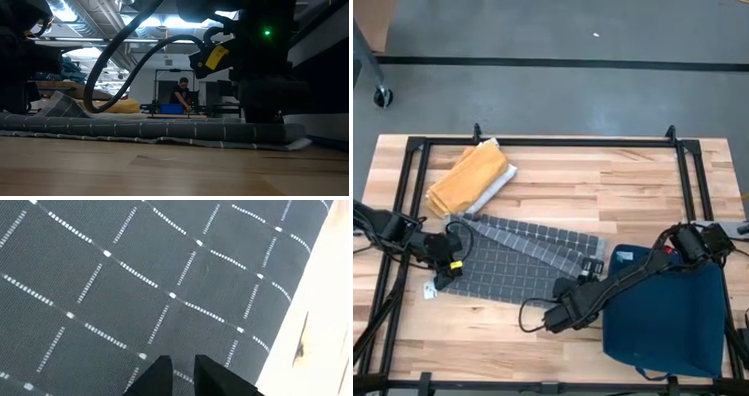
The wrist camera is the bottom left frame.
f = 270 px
**Determine the distance from the towel at (x=89, y=276) to the point at (x=118, y=356). Give it in inches. Digits only.**
1.4

**I want to know how far the point at (x=67, y=263) is from the camera. Give it in inches. Digits only.**
4.4

**If I'm looking through this camera, how far away is the towel at (x=89, y=276)? Give it in inches. Digits only.**
4.5

**Estimate how far the point at (x=95, y=282) lies from the point at (x=104, y=234) in the physical scene. Give it in inches. Digits only.**
0.9

**How far back from the lens is the point at (x=130, y=358)? Give it in inches. Digits only.**
4.6

**How much is the distance from the point at (x=151, y=346) to the point at (x=67, y=263)? Give it in inches. Digits only.**
2.0

**What's the distance to the point at (x=95, y=282) from the camera position? Give it in inches. Digits only.**
4.6

